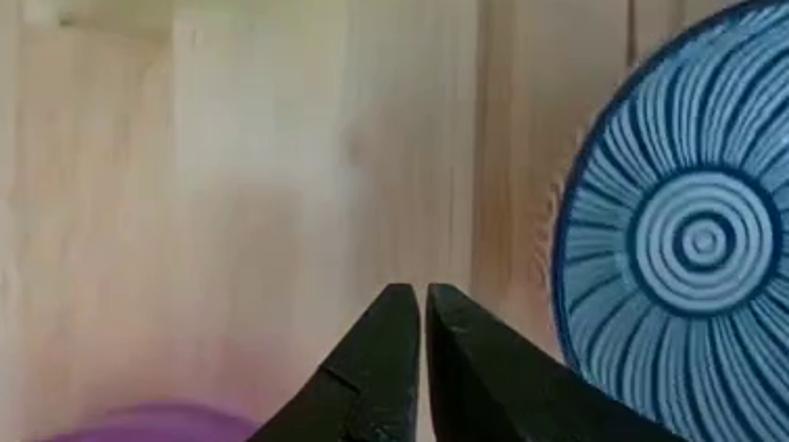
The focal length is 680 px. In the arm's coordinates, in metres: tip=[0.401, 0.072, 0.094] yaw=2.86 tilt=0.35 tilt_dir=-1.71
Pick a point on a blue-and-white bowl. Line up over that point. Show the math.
Blue-and-white bowl: at (771, 240)
Going straight down, the gripper lands at: (420, 266)
Gap right in the picture ≈ 0.101 m
Gap up in the picture ≈ 0.008 m
Picture right, in the arm's axes = (cos(yaw), sin(yaw)) = (cos(2.86), sin(2.86)) = (-0.961, 0.278)
Picture up, in the arm's axes = (-sin(yaw), cos(yaw)) = (-0.278, -0.961)
Move = gap right * picture right + gap up * picture up = 0.101 * (-0.961, 0.278) + 0.008 * (-0.278, -0.961) = (-0.099, 0.020) m
Target = tip + move = (0.401, 0.072) + (-0.099, 0.020) = (0.302, 0.092) m
Distance to move = sqrt((-0.099)^2 + 0.020^2) = 0.101 m
Already lined up (within 0.02 m)? 0.101 >= 0.02, so no
